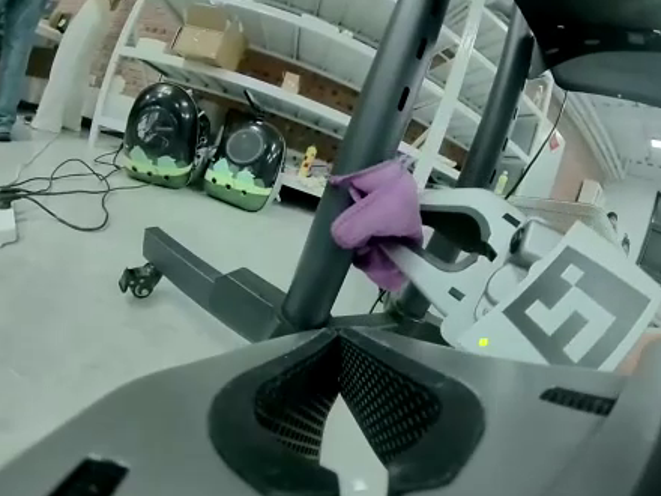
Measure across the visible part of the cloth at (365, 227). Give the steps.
Actual size ≈ 7.5 cm
Opposite edges: (330, 231), (422, 222)
Size in the image = √((422 − 330)² + (231 − 222)²) = 92 px
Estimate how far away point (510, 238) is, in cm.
13.4
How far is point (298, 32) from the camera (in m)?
1.073
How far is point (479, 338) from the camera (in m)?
0.093
